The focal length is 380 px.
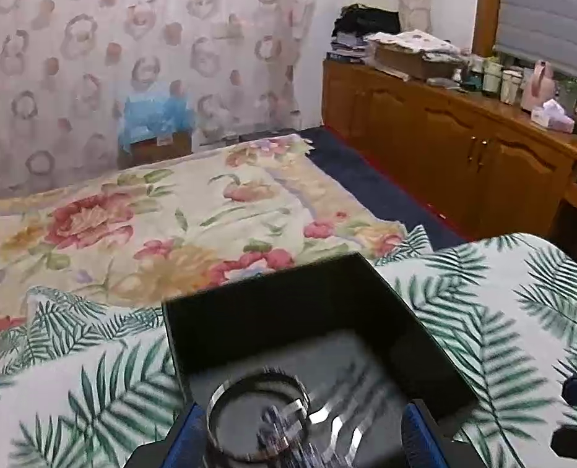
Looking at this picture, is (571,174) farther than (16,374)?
Yes

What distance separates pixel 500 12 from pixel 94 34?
193.9 cm

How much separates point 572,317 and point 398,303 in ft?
0.69

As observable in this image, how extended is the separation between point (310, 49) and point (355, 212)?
4.871 feet

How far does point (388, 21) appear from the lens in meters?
1.83

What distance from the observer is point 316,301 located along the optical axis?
0.803ft

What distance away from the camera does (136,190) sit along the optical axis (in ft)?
3.62

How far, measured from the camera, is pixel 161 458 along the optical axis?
0.258 ft

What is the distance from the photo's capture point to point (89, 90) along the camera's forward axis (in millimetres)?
1616

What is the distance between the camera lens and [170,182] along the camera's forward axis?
3.747ft

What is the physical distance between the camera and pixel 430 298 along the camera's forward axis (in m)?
0.29

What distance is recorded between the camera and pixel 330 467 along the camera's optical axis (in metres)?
0.17

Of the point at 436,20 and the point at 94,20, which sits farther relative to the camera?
the point at 436,20

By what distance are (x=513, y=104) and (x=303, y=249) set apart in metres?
1.27

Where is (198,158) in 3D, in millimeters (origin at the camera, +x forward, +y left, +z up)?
(1280, 308, 268)

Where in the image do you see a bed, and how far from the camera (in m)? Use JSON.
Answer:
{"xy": [133, 224], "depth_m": 0.945}

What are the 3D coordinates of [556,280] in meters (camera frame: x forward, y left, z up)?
(0.320, -0.274, -0.034)

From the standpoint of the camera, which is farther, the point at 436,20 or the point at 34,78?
the point at 436,20
